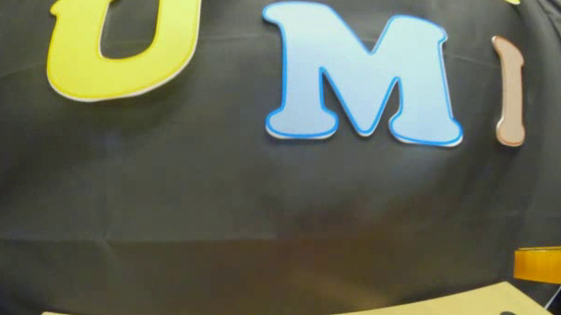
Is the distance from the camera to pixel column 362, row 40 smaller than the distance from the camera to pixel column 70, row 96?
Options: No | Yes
No
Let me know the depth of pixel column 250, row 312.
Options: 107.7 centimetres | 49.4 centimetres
49.4 centimetres
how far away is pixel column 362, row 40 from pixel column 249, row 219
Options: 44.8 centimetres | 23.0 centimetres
44.8 centimetres
